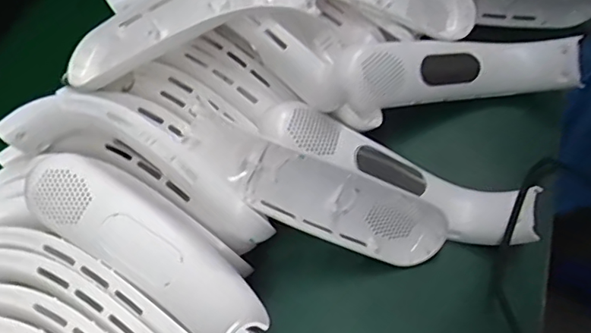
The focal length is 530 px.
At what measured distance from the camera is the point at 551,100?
1.498 ft

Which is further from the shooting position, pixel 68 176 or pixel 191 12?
pixel 191 12

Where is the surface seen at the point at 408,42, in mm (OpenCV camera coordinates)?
(91, -100, 428)

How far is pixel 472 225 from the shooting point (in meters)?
0.388

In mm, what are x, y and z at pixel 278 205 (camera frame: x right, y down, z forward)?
(-11, 26, 355)

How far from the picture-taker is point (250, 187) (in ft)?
1.144

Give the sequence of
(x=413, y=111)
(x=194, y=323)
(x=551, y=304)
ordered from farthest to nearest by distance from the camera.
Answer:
1. (x=551, y=304)
2. (x=413, y=111)
3. (x=194, y=323)

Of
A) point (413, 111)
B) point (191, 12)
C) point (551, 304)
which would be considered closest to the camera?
point (191, 12)

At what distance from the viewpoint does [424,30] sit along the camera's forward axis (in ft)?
1.435

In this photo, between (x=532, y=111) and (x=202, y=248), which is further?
(x=532, y=111)

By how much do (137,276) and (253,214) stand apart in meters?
0.080

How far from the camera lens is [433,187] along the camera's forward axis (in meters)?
0.393

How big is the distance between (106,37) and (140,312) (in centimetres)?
21.9

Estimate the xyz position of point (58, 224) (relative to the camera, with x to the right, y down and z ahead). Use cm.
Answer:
(-15.1, 3.7, 33.8)

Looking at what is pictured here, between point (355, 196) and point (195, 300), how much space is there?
128 mm

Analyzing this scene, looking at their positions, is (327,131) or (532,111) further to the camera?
(532,111)

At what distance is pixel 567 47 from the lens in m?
0.429

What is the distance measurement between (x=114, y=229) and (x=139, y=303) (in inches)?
1.90

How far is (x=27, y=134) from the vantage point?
36.5 centimetres

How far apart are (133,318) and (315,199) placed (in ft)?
0.452

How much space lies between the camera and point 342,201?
0.360 metres

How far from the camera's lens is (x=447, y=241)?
1.274 feet
